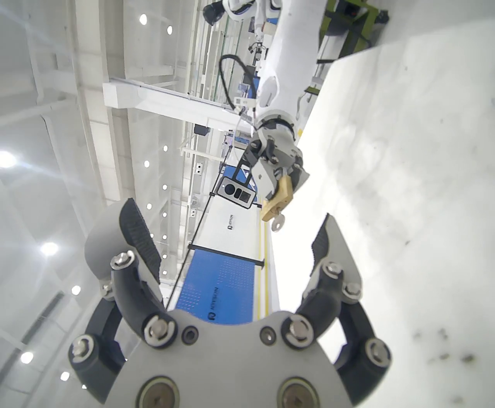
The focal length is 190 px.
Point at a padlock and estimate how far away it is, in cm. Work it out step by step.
Pixel: (279, 196)
Edge pixels: (263, 220), (291, 181)
Span in the image = sqrt((291 - 263)^2 + (220 - 181)^2) = 48 px
Actual span ≈ 4.9 cm
Depth = focal length * actual span / span in the image = 190 * 4.9 / 48 = 19.4 cm
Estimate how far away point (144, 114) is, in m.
4.264
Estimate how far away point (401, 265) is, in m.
0.198
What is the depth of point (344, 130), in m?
0.395
